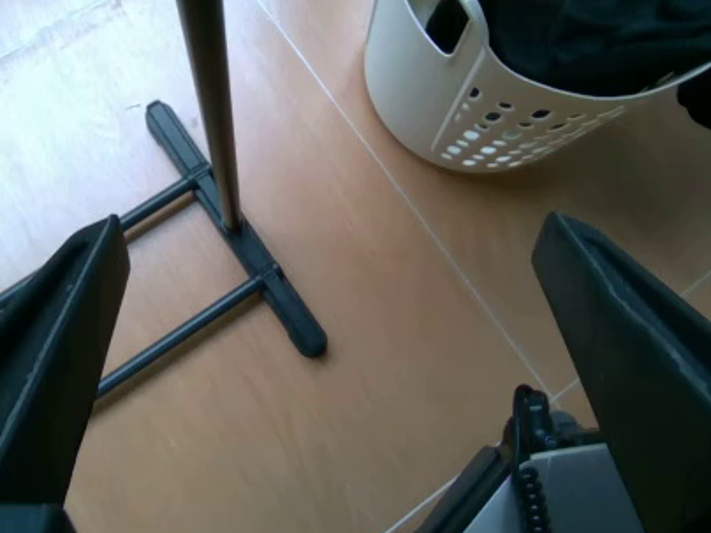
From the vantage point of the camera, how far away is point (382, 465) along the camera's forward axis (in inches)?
28.95

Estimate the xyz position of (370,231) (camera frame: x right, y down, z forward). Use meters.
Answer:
(0.017, -0.049, 0.782)

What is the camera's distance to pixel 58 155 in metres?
0.721

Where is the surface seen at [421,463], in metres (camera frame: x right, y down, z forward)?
(0.080, 0.248, 0.744)

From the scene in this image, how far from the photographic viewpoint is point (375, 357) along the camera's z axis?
2.482 ft

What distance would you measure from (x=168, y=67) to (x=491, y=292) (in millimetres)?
538

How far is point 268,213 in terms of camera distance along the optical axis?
76.1 cm

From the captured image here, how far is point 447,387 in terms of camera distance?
76.6 cm

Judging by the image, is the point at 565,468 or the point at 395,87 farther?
the point at 395,87

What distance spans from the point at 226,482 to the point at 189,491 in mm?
46

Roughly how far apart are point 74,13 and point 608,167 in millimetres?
782

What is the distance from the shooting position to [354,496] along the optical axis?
72.3cm

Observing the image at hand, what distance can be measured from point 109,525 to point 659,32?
80.5 cm

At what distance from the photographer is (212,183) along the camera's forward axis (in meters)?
0.724

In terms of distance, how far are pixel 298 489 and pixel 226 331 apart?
0.216m

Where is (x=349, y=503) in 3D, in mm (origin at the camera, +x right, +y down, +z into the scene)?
(-10, 294, 721)

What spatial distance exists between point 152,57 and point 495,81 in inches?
19.15

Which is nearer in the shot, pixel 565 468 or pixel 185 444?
pixel 565 468

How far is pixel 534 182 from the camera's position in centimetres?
83.4

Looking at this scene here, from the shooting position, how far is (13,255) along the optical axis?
2.272 ft
